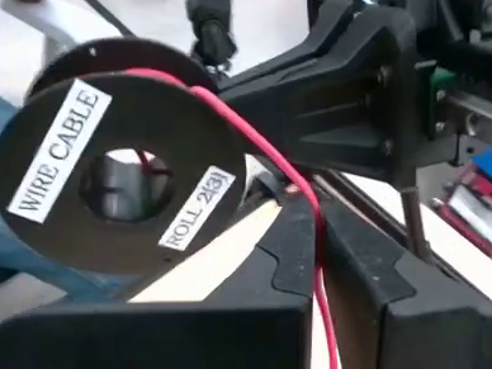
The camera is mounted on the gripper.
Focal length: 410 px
Question: What's the grasp width for the reel located at [97, 110]? Reply in plain English.
Answer: I'd estimate 6 cm.

